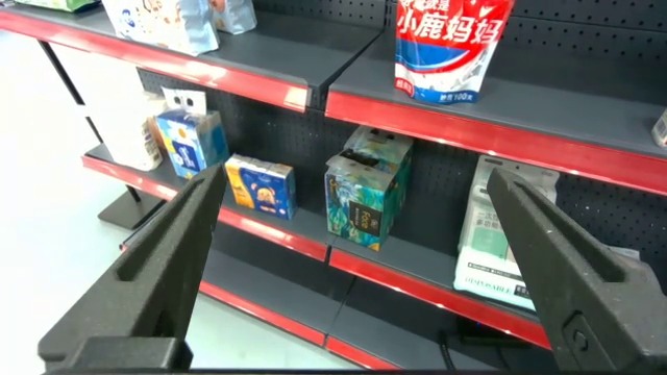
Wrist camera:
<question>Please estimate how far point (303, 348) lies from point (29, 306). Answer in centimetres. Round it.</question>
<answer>97</answer>
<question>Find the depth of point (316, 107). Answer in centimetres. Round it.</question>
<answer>53</answer>
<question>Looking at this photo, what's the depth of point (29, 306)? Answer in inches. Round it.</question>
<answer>46</answer>
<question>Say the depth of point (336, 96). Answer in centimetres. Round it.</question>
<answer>52</answer>
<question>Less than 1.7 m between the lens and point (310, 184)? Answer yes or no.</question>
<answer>Yes.</answer>
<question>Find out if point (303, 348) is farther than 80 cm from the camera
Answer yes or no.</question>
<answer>Yes.</answer>
